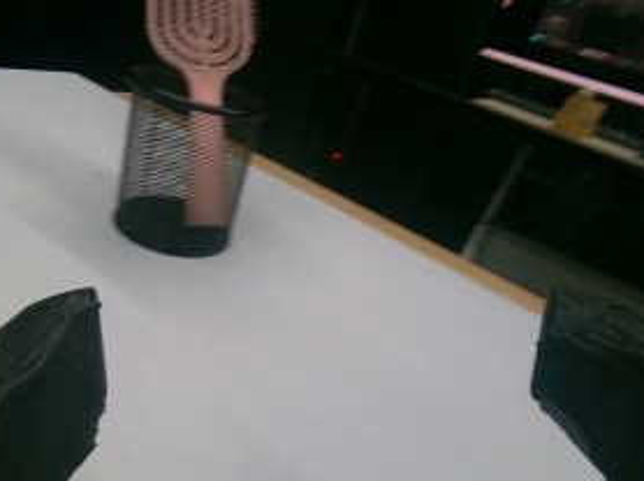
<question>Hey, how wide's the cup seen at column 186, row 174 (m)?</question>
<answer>approximately 0.076 m</answer>
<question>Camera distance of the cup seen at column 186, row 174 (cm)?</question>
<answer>approximately 30.2 cm</answer>
